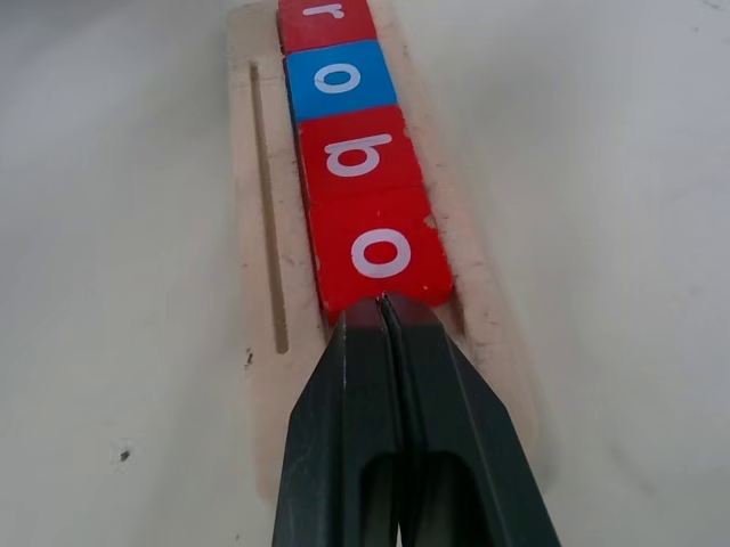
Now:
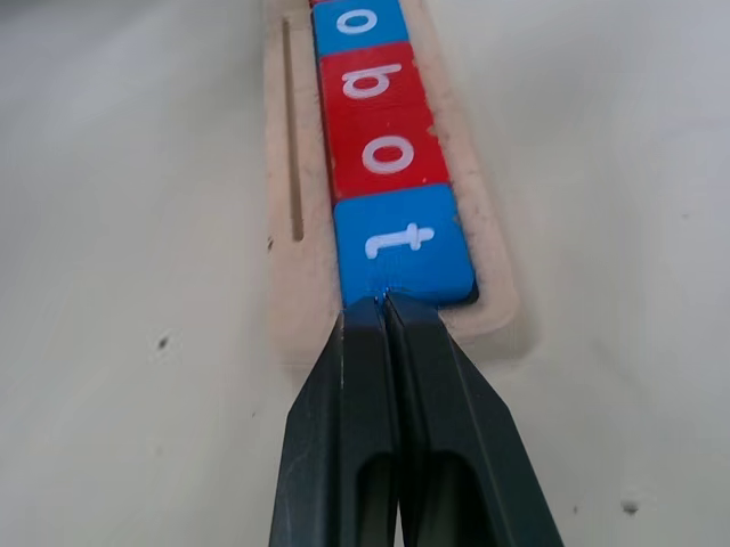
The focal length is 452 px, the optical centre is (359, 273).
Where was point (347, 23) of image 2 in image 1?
[326, 80]
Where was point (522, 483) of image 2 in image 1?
on the gripper
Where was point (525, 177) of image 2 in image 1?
[530, 255]
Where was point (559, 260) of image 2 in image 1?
[576, 357]
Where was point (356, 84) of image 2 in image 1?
[341, 159]
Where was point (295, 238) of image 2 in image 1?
[279, 350]
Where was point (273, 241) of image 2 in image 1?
[252, 353]
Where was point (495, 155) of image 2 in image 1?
[495, 228]
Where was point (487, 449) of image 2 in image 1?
on the gripper
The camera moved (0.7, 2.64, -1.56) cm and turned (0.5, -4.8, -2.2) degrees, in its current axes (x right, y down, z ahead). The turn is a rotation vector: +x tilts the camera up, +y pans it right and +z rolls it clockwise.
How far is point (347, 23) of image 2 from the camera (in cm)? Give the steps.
In image 1: (326, 80)
Lens distortion: small
Corrected for the turn = (326, 80) rotated by (-0.5, 4.8, 2.2) degrees = (371, 85)
Parallax in y = 85 − 23 = 62 px
Pixels from centre = 85 − 273 = -188 px
Depth = (focal length × move down − pixels from centre × move ahead) / parallax = (452 × 2.64 − (-188) × (-1.56)) / 62 = (1193.28 − 293.28) / 62 = 900 / 62 = 14.5 cm
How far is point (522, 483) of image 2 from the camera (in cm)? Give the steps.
In image 1: it moves with the camera, so can't triangulate
Depth by eye ≈ 5.7 cm
